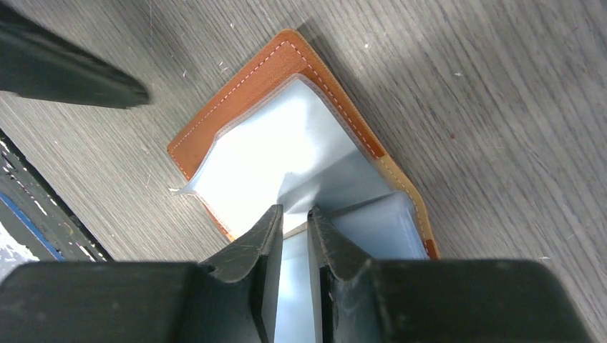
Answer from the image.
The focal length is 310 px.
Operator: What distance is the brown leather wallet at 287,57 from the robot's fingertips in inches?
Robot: 2.8
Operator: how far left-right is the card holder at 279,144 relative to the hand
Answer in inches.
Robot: 0.2 left
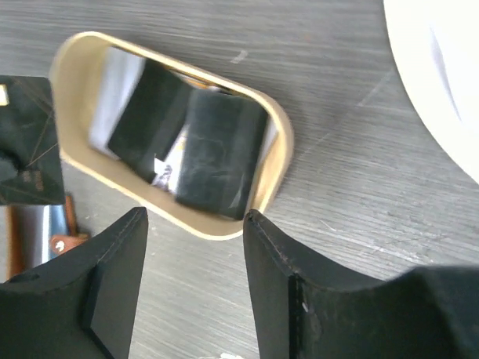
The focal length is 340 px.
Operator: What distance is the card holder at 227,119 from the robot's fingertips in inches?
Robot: 3.8
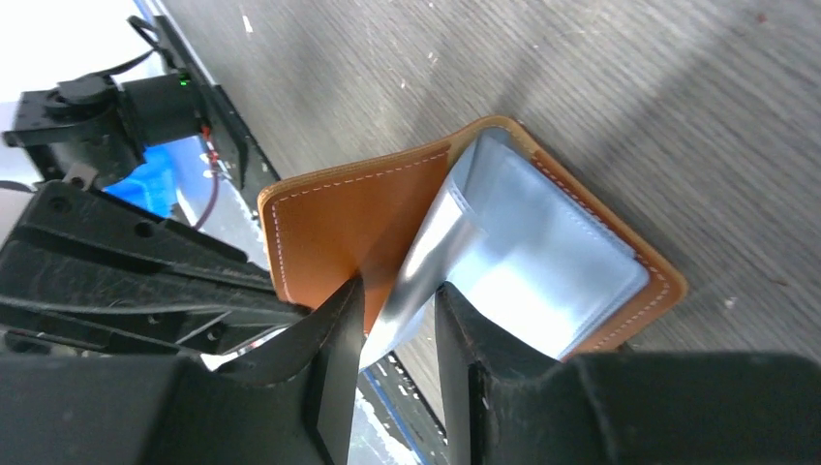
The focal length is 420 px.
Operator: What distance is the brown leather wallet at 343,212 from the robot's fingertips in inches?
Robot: 1.6
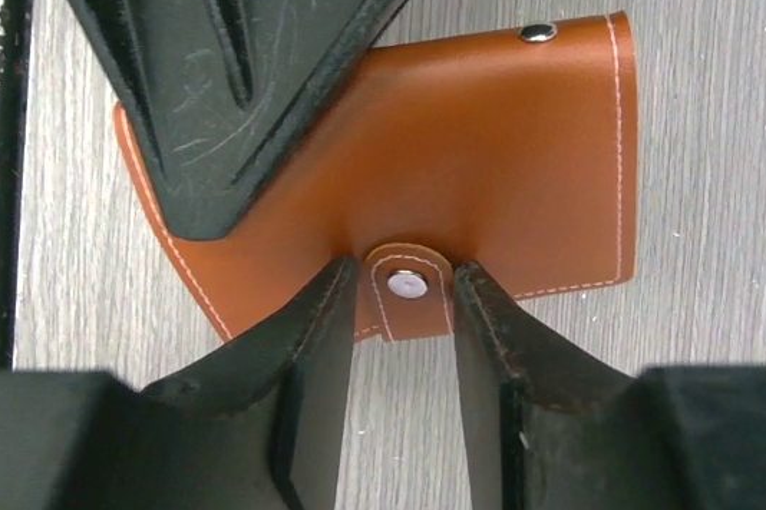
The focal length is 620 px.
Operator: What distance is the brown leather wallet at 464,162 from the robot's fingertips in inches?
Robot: 1.4
